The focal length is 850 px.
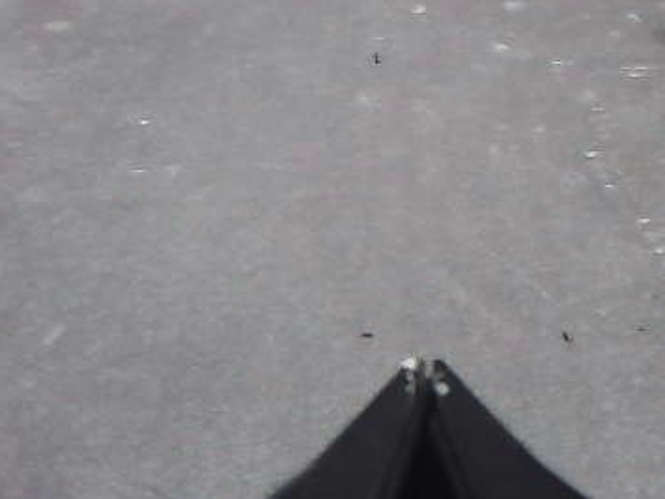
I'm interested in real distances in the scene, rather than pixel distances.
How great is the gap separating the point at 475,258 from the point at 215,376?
114 mm

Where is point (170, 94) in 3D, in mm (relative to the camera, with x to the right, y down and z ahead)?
(-88, -86, 477)

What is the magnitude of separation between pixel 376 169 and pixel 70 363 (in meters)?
0.164

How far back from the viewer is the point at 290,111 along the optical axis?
0.455 meters

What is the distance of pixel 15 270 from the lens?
358 millimetres

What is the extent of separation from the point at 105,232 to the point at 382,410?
0.929 ft

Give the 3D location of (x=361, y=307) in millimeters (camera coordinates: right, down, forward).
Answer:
(11, 22, 323)

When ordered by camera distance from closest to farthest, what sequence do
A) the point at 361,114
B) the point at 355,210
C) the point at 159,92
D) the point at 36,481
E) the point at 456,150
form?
the point at 36,481, the point at 355,210, the point at 456,150, the point at 361,114, the point at 159,92

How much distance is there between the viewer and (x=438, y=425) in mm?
107

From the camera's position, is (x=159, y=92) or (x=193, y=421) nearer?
(x=193, y=421)

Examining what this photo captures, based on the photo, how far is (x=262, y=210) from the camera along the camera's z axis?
0.380m

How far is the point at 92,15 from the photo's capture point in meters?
0.580

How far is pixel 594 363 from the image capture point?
291mm

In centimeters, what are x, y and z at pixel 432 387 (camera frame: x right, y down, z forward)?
(1.4, 1.9, 11.9)

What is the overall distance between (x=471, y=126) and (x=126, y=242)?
0.590 feet

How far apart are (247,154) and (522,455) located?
0.337m

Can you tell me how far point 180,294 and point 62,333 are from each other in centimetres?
4.3

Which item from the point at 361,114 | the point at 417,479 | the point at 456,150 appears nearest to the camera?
the point at 417,479

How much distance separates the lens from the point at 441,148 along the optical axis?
41.5cm

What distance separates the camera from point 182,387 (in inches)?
11.73

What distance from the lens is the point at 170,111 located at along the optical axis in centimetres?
46.3

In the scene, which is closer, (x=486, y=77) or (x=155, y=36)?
(x=486, y=77)
